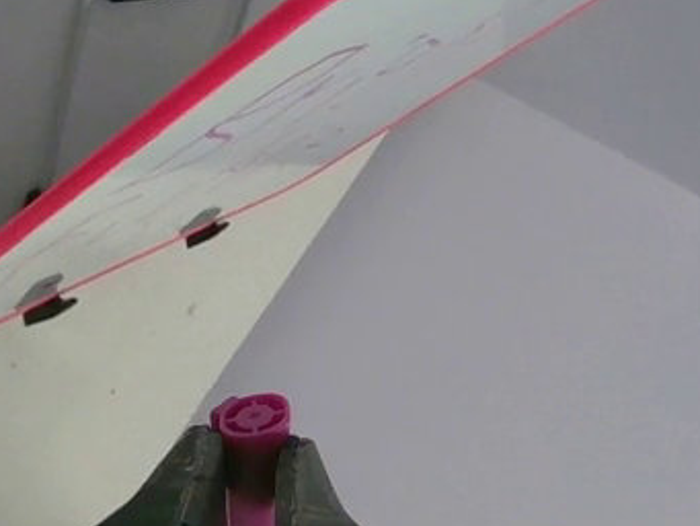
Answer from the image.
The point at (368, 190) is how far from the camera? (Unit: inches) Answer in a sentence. The point at (368, 190) sits 39.0 inches from the camera.
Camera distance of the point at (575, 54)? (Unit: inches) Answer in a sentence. Relative to the camera, the point at (575, 54) sits at a depth of 35.2 inches.
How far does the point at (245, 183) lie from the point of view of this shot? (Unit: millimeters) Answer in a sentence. Along the camera's viewing axis, the point at (245, 183) is 463 millimeters out.
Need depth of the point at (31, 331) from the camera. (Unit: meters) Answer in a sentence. In this image, the depth of the point at (31, 331) is roughly 0.506 meters.
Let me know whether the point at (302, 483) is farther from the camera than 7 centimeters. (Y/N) Y
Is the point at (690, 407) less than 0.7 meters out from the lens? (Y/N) N
